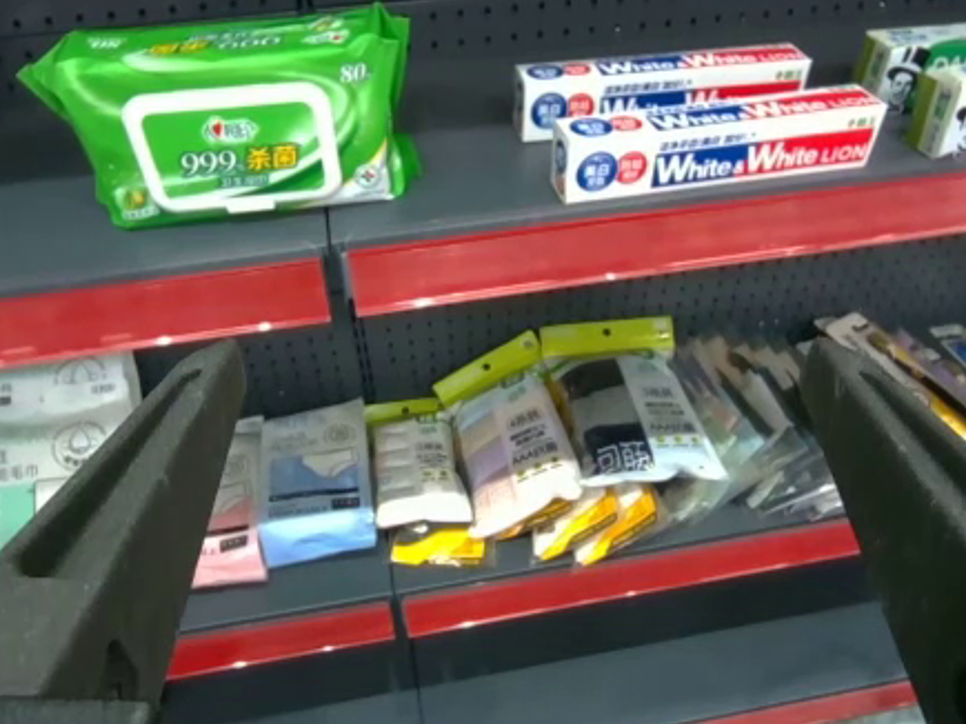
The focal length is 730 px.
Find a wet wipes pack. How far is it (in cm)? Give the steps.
Position in the image: (318, 523)
Endpoints: (265, 489), (368, 478)
Apparent span = √((368 - 265)² + (489 - 478)²) = 104 px
True span ≈ 10.9 cm
Depth = focal length × true span / apparent span = 730 × 10.9 / 104 = 76.5 cm
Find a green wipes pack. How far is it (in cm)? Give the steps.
Position in the image: (229, 114)
Endpoints: (77, 132), (395, 104)
Apparent span = √((395 - 77)² + (132 - 104)²) = 319 px
True span ≈ 18.1 cm
Depth = focal length × true span / apparent span = 730 × 18.1 / 319 = 41.4 cm
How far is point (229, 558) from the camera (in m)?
0.722
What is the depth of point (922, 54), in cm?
51.0
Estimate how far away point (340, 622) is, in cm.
72.0
